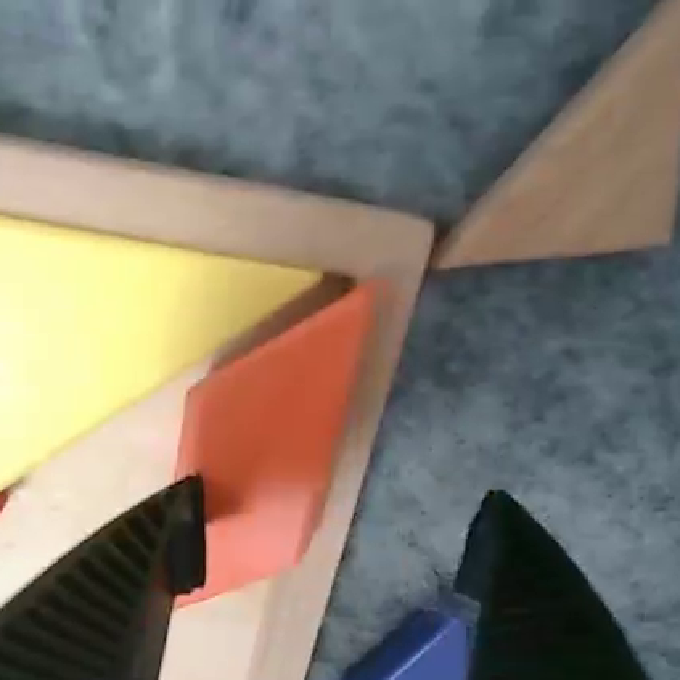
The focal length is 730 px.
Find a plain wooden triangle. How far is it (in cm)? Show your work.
Pixel: (590, 159)
Edges: (553, 120), (673, 229)
Apparent span = sqrt((673 - 553)^2 + (229 - 120)^2) = 162 px
True span: about 2.3 cm
Distance from the camera = focal length * true span / apparent span = 730 * 2.3 / 162 = 10.4 cm
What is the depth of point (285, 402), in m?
0.112
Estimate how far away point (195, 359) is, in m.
0.115
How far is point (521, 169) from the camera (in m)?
0.104
